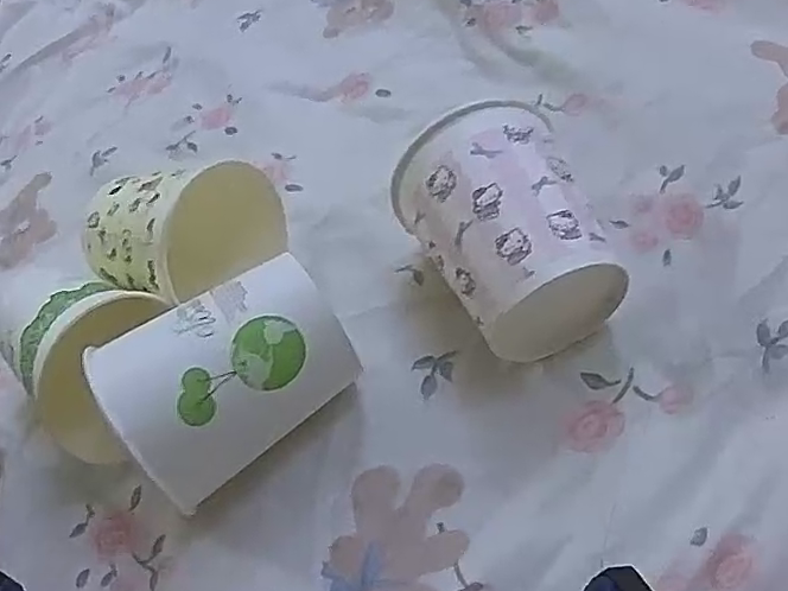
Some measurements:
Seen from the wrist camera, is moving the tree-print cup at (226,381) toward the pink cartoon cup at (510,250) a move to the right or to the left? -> right
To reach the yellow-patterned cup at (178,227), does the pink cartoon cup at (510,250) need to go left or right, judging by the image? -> left
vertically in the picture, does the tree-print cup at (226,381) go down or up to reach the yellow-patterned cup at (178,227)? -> up
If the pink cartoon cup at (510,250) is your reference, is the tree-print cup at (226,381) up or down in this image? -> down
